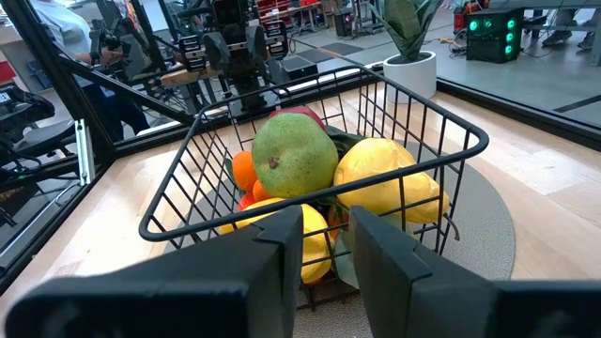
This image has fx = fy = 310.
Prompt: On which side, left or right, of the fingers is the yellow fruit at pixel (377, 156)? Return JSON.
Response: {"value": "right"}

Prompt: What's the approach-axis offset to the yellow fruit at pixel (377, 156) from the fingertips? (Unit: millimeters) Return JSON.
Response: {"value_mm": 139}

